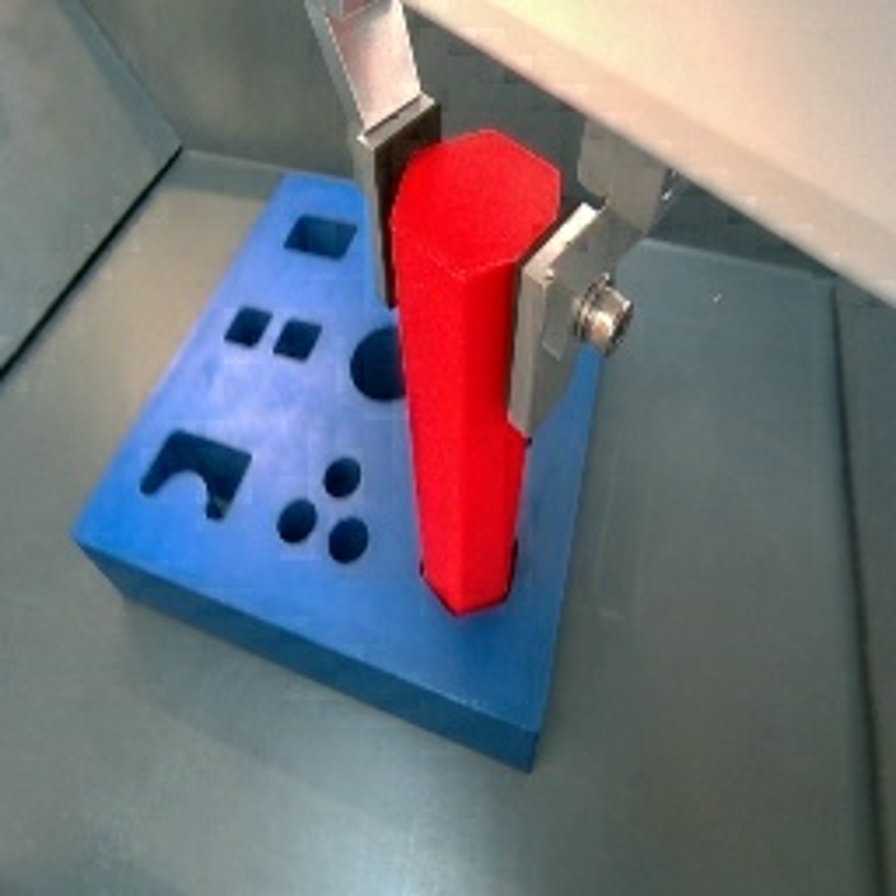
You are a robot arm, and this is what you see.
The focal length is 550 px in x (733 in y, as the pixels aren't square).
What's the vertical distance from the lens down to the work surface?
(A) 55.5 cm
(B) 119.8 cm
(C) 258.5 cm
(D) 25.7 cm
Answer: (D)
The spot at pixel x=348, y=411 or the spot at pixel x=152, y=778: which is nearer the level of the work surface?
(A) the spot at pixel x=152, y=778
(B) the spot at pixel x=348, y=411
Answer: (A)
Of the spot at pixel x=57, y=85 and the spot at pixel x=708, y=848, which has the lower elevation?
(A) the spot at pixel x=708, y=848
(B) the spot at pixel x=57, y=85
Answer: (A)
